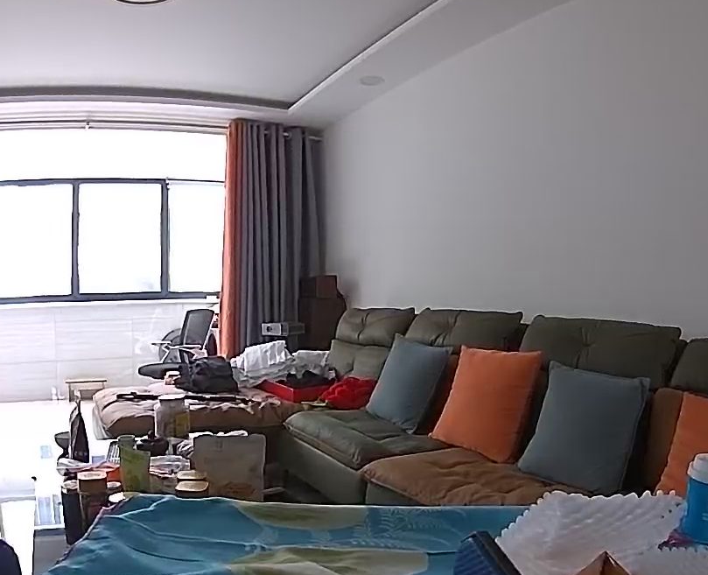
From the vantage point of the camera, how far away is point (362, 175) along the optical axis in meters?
3.50

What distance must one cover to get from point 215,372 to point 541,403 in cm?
180.9

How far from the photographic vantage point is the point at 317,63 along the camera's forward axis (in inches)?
120.34

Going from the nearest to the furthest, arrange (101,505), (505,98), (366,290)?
(101,505), (505,98), (366,290)

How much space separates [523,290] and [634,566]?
2.10 meters

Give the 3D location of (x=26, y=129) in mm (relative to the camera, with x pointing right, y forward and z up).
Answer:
(-2202, 3185, 1221)

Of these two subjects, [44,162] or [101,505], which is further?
[44,162]

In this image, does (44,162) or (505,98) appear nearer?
(505,98)

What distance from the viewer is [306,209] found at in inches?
152.94

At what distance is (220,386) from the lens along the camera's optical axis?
110.59 inches

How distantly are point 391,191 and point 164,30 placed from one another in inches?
61.87

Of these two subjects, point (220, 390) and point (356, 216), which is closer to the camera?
point (220, 390)

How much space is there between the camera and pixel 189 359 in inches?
131.46

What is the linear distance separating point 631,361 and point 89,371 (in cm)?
416.3

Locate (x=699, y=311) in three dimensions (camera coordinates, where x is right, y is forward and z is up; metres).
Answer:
(1.156, 1.518, -0.016)

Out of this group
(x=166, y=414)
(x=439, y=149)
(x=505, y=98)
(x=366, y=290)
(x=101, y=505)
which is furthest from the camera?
(x=366, y=290)

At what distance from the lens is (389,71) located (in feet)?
9.93

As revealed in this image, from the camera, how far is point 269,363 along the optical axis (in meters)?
2.90

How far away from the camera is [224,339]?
3.60 meters

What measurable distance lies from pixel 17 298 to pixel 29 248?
458mm

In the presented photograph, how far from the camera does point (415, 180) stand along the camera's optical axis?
3.02 metres

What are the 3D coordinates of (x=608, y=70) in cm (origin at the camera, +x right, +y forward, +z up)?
(104.5, 186.1, 89.1)

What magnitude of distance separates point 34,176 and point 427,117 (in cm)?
323.5
